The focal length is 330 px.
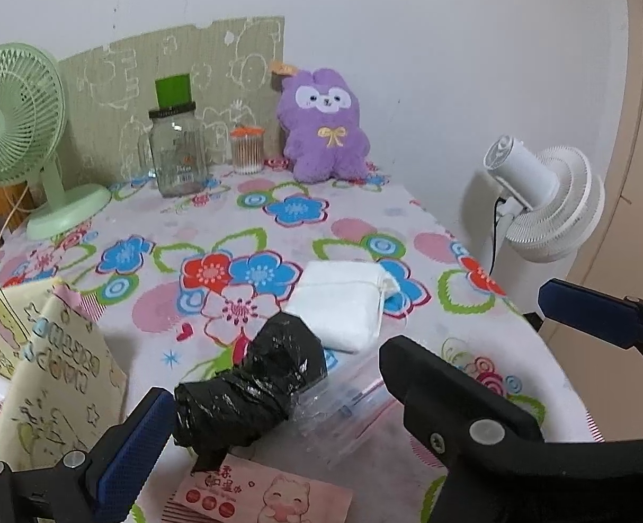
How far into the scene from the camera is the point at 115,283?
0.941ft

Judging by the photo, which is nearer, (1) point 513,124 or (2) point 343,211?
(2) point 343,211

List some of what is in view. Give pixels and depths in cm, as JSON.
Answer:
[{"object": "purple plush rabbit", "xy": [323, 125], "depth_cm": 47.1}, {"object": "folded white cloth pouch", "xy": [342, 302], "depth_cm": 23.4}, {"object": "pink cat-print packet", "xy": [265, 506], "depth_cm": 12.8}, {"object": "yellow cartoon-print box", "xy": [53, 369], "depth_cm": 10.9}]

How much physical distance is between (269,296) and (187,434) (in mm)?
150

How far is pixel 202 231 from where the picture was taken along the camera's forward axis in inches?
14.62

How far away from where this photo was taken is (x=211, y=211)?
1.358 feet

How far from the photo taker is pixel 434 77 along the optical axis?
1.882 feet

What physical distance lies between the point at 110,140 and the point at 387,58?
54.8cm

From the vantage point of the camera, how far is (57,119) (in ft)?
0.97

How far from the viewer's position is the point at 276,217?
0.40 metres

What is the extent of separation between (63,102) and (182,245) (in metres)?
0.27

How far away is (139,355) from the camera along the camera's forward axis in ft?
0.71

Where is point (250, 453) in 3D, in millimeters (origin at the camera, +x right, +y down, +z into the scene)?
(-40, 111, 162)

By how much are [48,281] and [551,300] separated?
259 mm

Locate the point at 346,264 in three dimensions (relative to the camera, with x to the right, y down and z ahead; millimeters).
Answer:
(21, 3, 274)

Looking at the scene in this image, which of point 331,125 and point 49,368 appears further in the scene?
point 331,125

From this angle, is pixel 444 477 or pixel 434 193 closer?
pixel 444 477

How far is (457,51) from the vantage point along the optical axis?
54.4 centimetres
